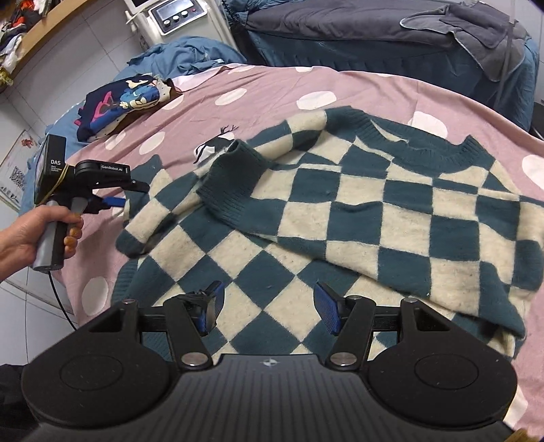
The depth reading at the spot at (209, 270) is 25 centimeters.
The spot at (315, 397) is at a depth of 4 centimeters.
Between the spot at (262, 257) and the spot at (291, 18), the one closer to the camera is the spot at (262, 257).
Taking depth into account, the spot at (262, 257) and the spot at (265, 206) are 6 centimeters apart.
